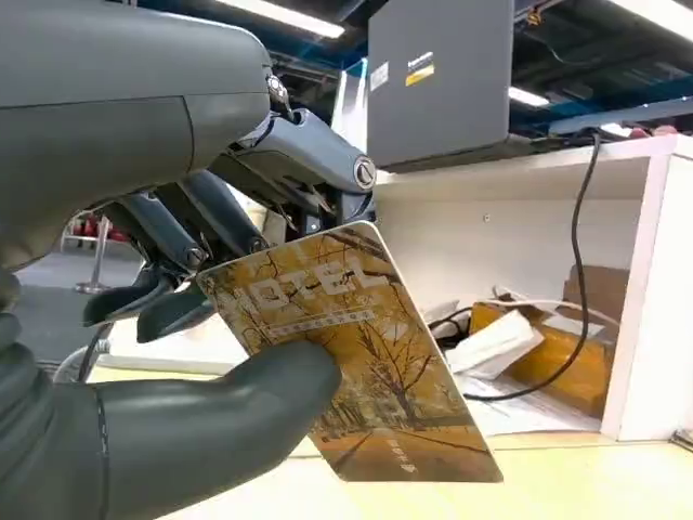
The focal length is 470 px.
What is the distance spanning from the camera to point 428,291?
1.14 metres

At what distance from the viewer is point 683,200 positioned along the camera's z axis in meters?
0.41

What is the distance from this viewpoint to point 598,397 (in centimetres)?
46.6

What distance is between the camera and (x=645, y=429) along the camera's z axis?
16.77 inches

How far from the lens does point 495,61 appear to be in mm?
530

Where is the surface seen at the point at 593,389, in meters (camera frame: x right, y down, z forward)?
(0.244, 0.128, 0.470)

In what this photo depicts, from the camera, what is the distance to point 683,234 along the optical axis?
0.42 metres

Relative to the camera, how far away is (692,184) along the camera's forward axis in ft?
1.36

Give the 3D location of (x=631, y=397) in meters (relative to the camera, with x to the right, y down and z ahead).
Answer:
(0.249, 0.120, 0.416)

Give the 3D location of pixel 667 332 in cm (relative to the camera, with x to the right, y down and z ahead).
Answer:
(28.5, 6.4, 42.5)

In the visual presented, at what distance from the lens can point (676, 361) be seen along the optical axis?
0.43 metres

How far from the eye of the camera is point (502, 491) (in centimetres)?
28.7
